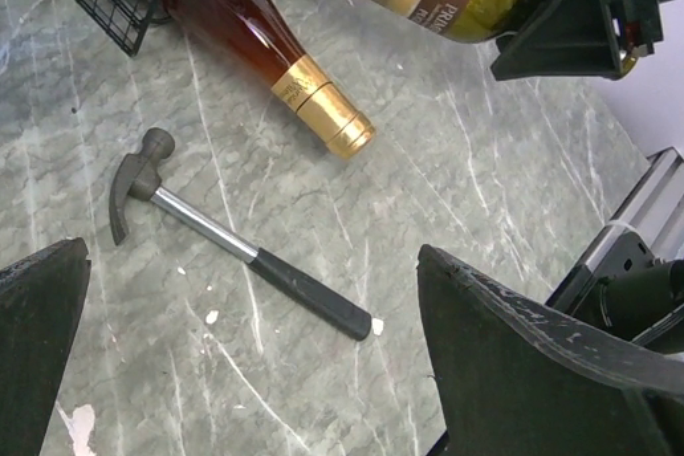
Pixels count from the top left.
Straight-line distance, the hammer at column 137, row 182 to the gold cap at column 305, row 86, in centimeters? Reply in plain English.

As the crow flies, the hammer at column 137, row 182 to the gold cap at column 305, row 86 is 10.9 centimeters.

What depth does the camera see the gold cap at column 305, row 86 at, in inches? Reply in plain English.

The gold cap at column 305, row 86 is at a depth of 12.9 inches.

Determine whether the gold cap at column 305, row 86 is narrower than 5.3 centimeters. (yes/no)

yes

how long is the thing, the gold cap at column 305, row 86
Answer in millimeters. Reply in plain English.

The longest measurement of the gold cap at column 305, row 86 is around 61 millimeters.

